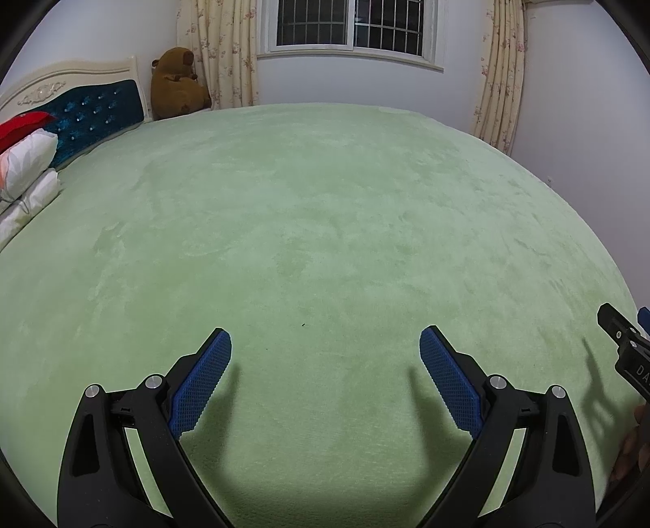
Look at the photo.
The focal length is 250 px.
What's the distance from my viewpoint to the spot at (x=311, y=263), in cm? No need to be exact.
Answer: 19
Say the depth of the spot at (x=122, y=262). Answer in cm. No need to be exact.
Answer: 19
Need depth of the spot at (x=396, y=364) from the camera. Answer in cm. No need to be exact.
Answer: 13
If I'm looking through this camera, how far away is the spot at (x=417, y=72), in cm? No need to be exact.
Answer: 147
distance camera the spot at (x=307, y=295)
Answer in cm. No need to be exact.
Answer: 17
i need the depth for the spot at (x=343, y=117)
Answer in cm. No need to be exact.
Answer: 76
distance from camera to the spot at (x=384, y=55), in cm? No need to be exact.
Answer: 143
